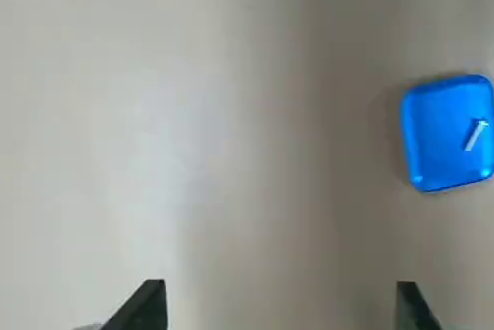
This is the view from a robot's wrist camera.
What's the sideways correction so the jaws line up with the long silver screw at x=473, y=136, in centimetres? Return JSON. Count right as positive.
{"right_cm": 16.4}

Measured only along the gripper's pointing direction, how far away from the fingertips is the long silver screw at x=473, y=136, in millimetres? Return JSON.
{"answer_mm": 220}

